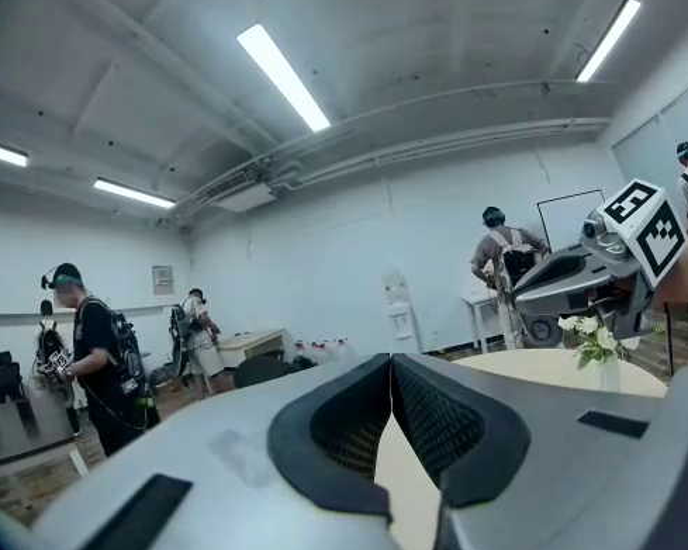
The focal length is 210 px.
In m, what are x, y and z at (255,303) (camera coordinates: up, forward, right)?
(-0.474, 3.501, -1.465)

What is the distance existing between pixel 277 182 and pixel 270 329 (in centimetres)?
222.4

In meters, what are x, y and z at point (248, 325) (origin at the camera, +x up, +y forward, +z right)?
(-0.864, 3.552, -1.624)

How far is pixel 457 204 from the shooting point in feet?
8.10

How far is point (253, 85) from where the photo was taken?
1772 mm

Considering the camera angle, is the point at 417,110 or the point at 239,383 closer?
the point at 239,383

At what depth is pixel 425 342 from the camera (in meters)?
2.62

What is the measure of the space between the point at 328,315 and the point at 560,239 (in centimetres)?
328.5

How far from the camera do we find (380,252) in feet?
9.24

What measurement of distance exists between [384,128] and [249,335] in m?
3.60

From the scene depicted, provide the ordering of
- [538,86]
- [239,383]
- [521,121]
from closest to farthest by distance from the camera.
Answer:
1. [239,383]
2. [538,86]
3. [521,121]

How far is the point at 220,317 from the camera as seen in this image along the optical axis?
149.25 inches

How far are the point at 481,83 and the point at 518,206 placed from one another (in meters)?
1.88

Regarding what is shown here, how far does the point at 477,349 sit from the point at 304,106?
3.36m

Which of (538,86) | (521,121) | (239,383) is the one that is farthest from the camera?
(521,121)

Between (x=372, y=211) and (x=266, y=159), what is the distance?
152.1cm

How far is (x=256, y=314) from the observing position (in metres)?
3.49

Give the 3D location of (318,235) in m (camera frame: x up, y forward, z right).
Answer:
(0.576, 3.126, -0.381)

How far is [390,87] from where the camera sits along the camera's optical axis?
2113 millimetres

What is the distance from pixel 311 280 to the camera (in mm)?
3152

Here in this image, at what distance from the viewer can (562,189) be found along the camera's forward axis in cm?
191.4

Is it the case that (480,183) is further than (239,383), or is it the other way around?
(480,183)
